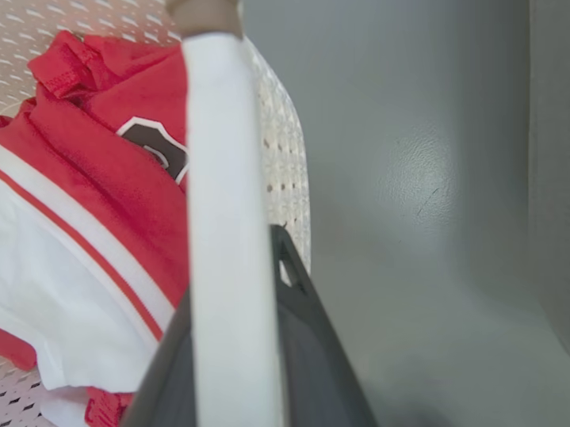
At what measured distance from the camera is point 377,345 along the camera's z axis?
13.95 inches

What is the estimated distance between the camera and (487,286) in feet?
1.099

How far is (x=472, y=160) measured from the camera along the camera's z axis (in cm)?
32.3

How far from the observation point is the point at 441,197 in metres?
0.330

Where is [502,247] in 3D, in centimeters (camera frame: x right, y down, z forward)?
(17.0, 2.7, 32.9)

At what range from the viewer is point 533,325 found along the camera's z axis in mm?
334

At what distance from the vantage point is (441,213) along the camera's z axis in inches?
13.03

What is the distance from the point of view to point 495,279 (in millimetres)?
333

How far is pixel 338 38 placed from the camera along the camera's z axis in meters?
0.313

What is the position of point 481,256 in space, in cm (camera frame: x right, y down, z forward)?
(15.6, 3.4, 33.2)

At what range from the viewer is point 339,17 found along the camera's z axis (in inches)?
12.18
